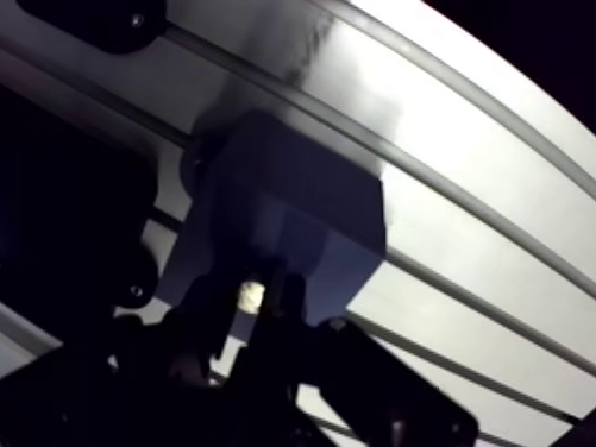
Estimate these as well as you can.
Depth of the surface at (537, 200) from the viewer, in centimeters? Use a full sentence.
In this image, the depth of the surface at (537, 200) is roughly 22.9 cm.
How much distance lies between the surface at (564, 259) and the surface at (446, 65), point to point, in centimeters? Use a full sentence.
Measured point to point, the surface at (564, 259) and the surface at (446, 65) are 13.8 cm apart.
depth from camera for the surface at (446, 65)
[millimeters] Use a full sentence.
The camera is separated from the surface at (446, 65) by 209 mm.
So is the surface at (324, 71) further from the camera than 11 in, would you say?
no
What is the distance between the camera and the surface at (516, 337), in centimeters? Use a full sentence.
Relative to the camera, the surface at (516, 337) sits at a depth of 27.1 cm.
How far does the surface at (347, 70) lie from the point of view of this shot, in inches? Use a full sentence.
The camera is separated from the surface at (347, 70) by 8.4 in.
